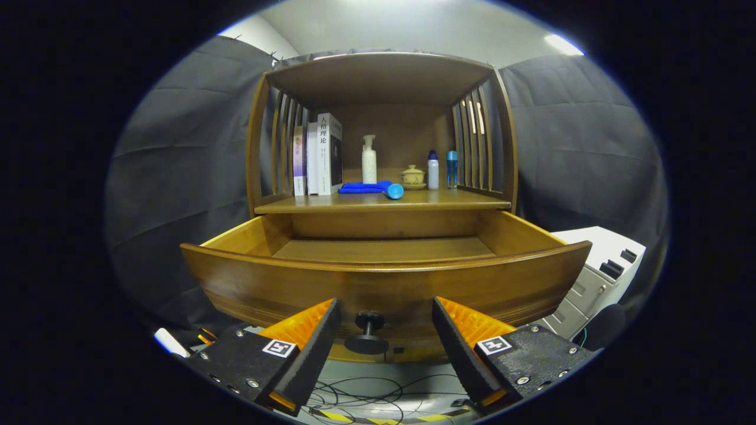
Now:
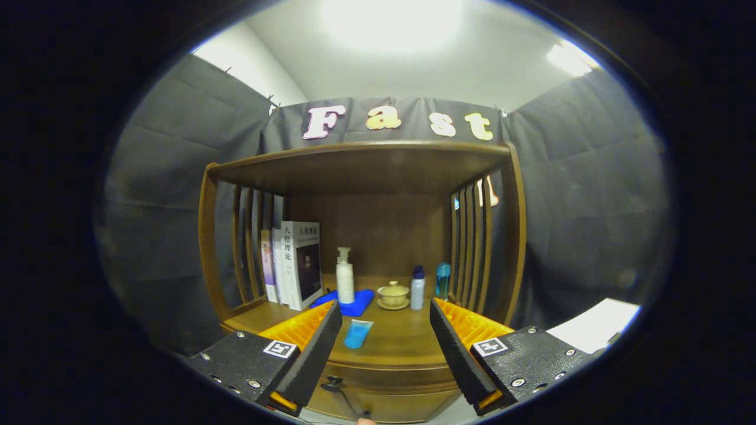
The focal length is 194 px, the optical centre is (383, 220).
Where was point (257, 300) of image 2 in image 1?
[285, 193]
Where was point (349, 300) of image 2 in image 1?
[373, 181]
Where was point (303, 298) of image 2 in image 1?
[332, 184]
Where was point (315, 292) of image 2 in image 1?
[339, 183]
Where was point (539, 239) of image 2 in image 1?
[527, 165]
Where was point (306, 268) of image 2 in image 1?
[335, 156]
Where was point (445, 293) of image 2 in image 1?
[455, 181]
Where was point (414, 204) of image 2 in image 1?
[422, 112]
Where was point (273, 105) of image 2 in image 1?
[274, 59]
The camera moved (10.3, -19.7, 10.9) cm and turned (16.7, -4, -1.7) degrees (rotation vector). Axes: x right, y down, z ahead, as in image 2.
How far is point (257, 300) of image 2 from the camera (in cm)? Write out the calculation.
In image 1: (285, 193)
Lens distortion: too large to triangulate
Depth by eye ~ 38.8 cm
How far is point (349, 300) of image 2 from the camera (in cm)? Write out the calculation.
In image 1: (373, 181)
Lens distortion: too large to triangulate
Depth by eye ~ 45.7 cm
